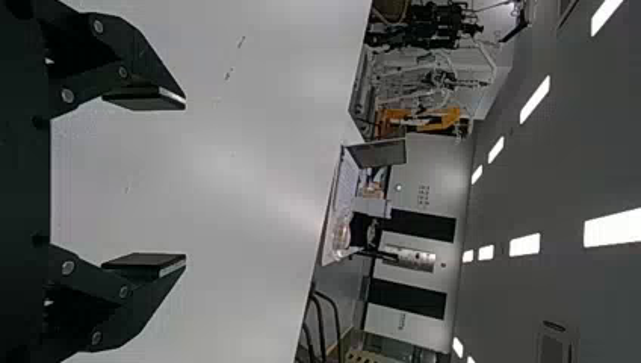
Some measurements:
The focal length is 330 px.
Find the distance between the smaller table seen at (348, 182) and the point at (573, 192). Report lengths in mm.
~3286 millimetres
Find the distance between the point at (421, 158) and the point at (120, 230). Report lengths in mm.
~7105 millimetres
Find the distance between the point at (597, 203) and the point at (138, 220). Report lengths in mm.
~3903 millimetres
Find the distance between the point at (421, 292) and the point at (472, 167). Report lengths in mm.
~2758 millimetres
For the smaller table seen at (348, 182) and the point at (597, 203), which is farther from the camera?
the point at (597, 203)
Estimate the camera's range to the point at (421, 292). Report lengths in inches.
~259.8 inches
